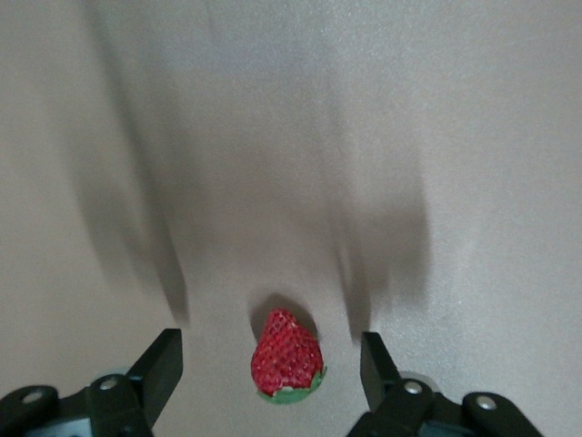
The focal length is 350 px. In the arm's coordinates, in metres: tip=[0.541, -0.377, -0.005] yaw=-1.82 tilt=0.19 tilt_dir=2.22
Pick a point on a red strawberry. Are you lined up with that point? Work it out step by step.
Red strawberry: pixel (286, 358)
Where the gripper would land: (271, 355)
Error right in the picture ≈ 0.010 m
Error up in the picture ≈ 0.014 m
Picture right, in the arm's axes = (cos(yaw), sin(yaw)) = (cos(-1.82), sin(-1.82)) = (-0.247, -0.969)
Picture up, in the arm's axes = (-sin(yaw), cos(yaw)) = (0.969, -0.247)
Move = error right × picture right + error up × picture up = 0.010 × (-0.247, -0.969) + 0.014 × (0.969, -0.247) = (0.011, -0.013) m
New position = tip + move = (0.541, -0.377) + (0.011, -0.013) = (0.552, -0.390) m
Length of the move = √(0.011² + (-0.013)²) = 0.017 m
Lined up (within 0.02 m)? 0.017 < 0.02, so yes
